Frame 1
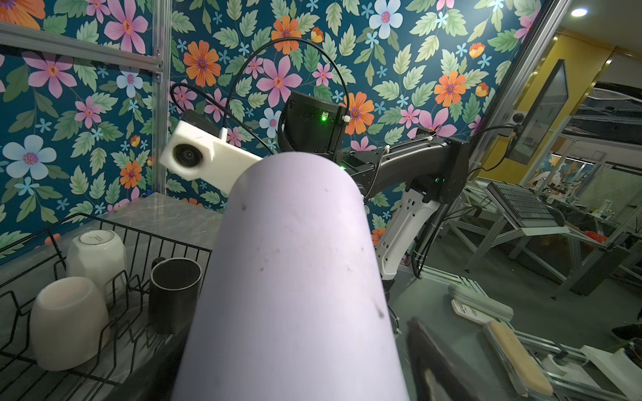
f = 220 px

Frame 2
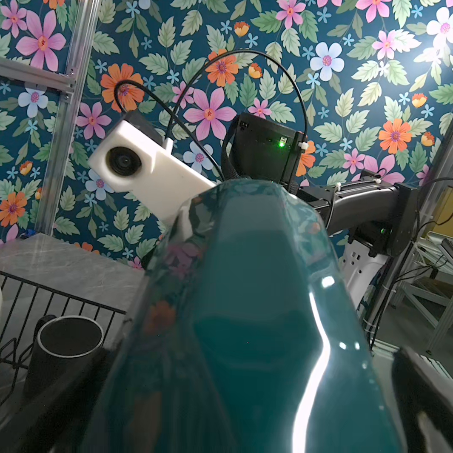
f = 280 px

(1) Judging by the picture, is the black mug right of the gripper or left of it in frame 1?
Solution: Left.
